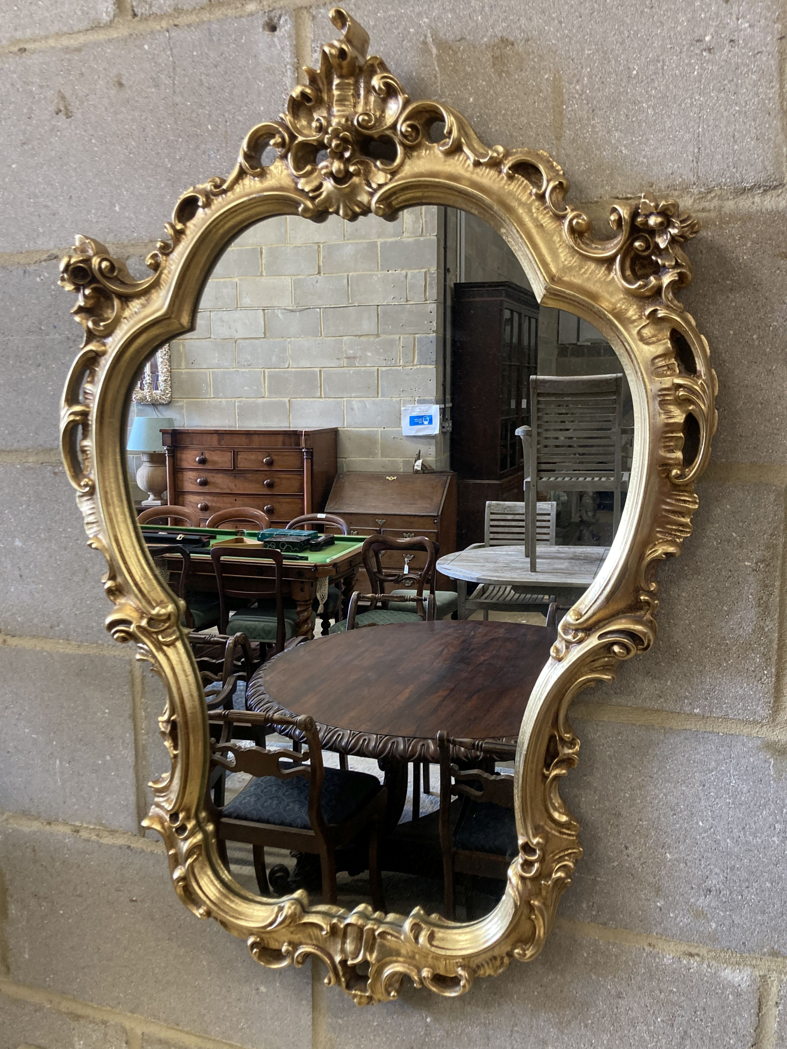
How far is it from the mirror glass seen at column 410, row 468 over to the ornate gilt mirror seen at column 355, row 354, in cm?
12.0 cm
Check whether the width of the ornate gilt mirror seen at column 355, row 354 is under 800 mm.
yes
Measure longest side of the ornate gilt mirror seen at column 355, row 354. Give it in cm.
92.1 cm
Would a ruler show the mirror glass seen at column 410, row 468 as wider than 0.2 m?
yes
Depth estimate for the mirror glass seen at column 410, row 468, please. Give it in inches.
43.8 in
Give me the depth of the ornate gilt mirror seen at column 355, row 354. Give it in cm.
110.7 cm
